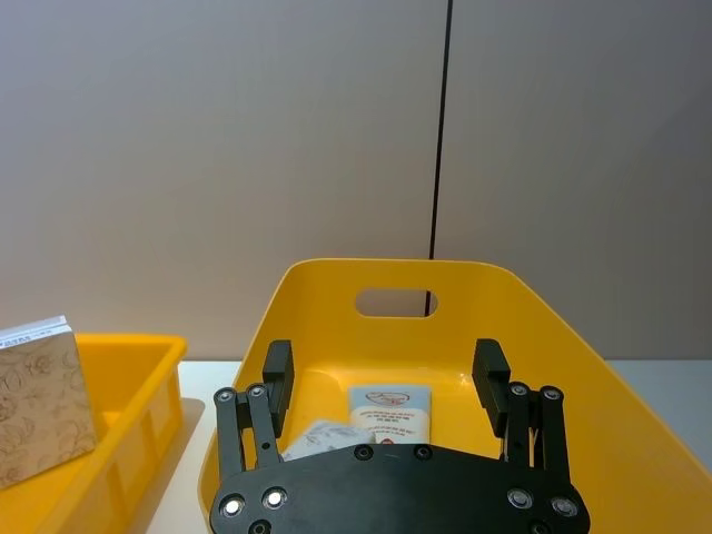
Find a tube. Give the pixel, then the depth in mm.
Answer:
(387, 414), 352 mm

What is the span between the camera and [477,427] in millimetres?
375

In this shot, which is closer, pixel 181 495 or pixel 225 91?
pixel 181 495

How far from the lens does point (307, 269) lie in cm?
40.4

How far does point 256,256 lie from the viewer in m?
0.425

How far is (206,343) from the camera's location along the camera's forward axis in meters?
0.455

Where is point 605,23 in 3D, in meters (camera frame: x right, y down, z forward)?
(0.211, -0.207, 0.368)

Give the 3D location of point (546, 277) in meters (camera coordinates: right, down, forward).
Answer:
(0.193, 0.011, 0.446)

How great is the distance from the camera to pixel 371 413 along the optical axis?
0.356 m

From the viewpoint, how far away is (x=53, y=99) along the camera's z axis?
368 mm

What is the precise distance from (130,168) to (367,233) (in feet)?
0.732

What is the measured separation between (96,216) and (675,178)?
55.0 cm

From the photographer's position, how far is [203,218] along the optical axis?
0.410 meters

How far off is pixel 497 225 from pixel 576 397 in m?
0.198

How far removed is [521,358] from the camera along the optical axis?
350 millimetres

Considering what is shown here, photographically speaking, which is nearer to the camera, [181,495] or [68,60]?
[181,495]

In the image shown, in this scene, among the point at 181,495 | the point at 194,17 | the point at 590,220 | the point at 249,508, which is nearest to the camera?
the point at 249,508

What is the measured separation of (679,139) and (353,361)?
37.3 centimetres
